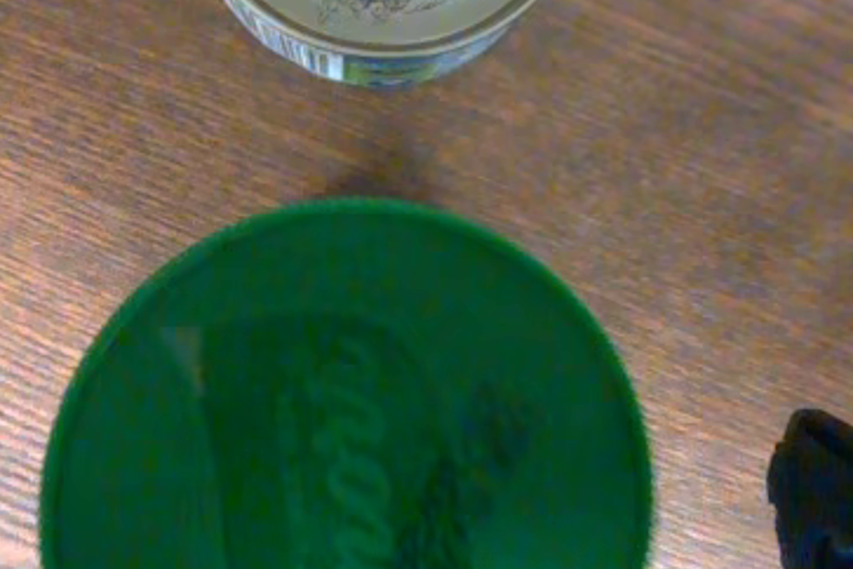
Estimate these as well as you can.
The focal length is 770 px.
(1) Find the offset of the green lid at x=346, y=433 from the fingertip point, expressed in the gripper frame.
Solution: The arm brings its fingertips to the green lid at x=346, y=433 by translating the gripper 0.5 cm to the left, 1.1 cm up and 0.8 cm back.
